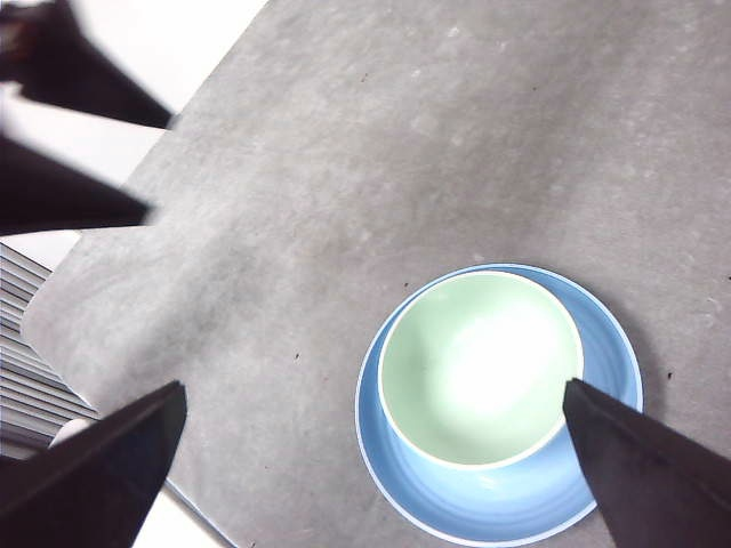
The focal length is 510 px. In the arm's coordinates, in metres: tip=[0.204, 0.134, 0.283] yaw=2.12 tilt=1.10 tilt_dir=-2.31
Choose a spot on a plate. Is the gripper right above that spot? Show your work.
Plate: pixel (501, 513)
Going straight down, the gripper lands: below the picture
Offset right in the picture: about -0.039 m
Offset up in the picture: about 0.028 m
Picture right, in the arm's axes = (cos(yaw), sin(yaw)) = (cos(2.12), sin(2.12)) = (-0.522, 0.853)
Picture up, in the arm's axes = (-sin(yaw), cos(yaw)) = (-0.853, -0.522)
Move = offset right * picture right + offset up * picture up = -0.039 * (-0.522, 0.853) + 0.028 * (-0.853, -0.522) = (-0.004, -0.048) m
New position = tip + move = (0.204, 0.134) + (-0.004, -0.048) = (0.200, 0.086) m
Distance to move = sqrt((-0.004)^2 + (-0.048)^2) = 0.048 m
Lined up (within 0.02 m)? 0.048 >= 0.02, so no
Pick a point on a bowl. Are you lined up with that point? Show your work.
Bowl: pixel (481, 368)
Going straight down, the gripper lands: below the picture
Offset right in the picture: about -0.038 m
Offset up in the picture: about 0.129 m
Picture right, in the arm's axes = (cos(yaw), sin(yaw)) = (cos(2.12), sin(2.12)) = (-0.522, 0.853)
Picture up, in the arm's axes = (-sin(yaw), cos(yaw)) = (-0.853, -0.522)
Move = offset right * picture right + offset up * picture up = -0.038 * (-0.522, 0.853) + 0.129 * (-0.853, -0.522) = (-0.090, -0.100) m
New position = tip + move = (0.204, 0.134) + (-0.090, -0.100) = (0.114, 0.034) m
Distance to move = sqrt((-0.090)^2 + (-0.100)^2) = 0.135 m
Lined up (within 0.02 m)? 0.135 >= 0.02, so no
